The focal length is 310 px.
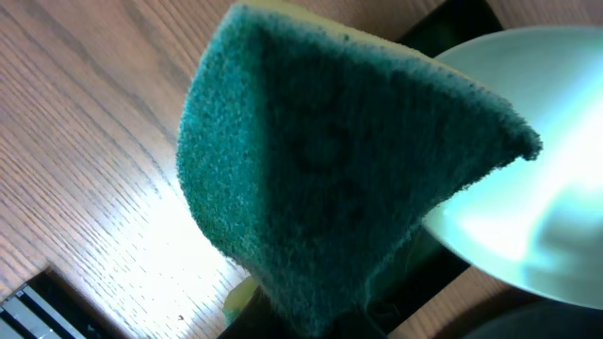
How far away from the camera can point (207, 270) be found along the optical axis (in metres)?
0.27

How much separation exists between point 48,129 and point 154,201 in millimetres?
100

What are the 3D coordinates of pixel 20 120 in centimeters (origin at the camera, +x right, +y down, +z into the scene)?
(-22.5, -3.9, 24.0)

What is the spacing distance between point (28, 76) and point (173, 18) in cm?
12.2

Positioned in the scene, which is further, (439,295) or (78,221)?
(439,295)

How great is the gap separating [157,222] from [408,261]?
231 mm

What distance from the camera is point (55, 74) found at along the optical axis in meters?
0.24

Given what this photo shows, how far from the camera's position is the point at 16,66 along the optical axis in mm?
236

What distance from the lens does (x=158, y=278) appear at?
26.7 centimetres

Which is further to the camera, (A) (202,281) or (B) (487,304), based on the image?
(B) (487,304)

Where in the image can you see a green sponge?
[329, 161]

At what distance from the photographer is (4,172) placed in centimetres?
24.3

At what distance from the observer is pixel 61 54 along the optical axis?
0.783ft

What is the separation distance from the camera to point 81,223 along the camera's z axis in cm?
25.4

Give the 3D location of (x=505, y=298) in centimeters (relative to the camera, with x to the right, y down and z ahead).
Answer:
(20.8, 13.3, 31.1)

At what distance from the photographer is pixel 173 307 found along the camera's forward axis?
27.2 centimetres

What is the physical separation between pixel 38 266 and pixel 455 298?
38.1 centimetres
